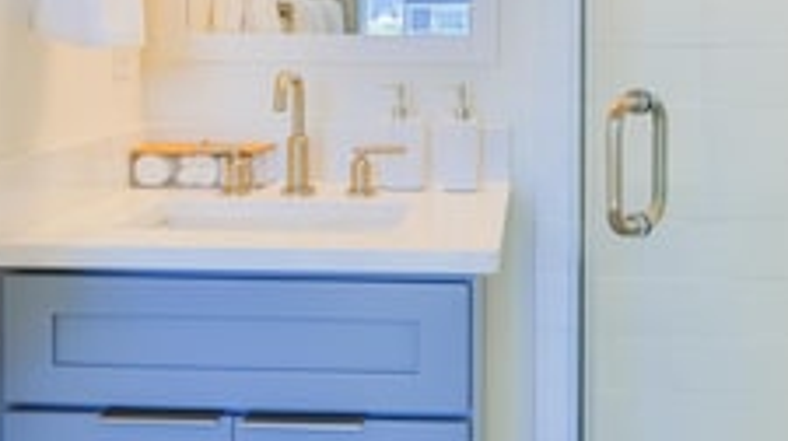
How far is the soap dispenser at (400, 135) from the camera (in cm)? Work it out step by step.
Edges: (404, 82), (404, 191)
Real span ≈ 21.0 cm
Span in pixels = 191 - 82 = 109 px
Focal length ≈ 1280 px
Depth = focal length * real span / span in pixels = 1280 * 21.0 / 109 = 246.6 cm
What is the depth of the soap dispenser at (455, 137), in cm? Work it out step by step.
Edges: (458, 84), (458, 192)
Real span ≈ 20.5 cm
Span in pixels = 192 - 84 = 108 px
Depth = focal length * real span / span in pixels = 1280 * 20.5 / 108 = 243.0 cm
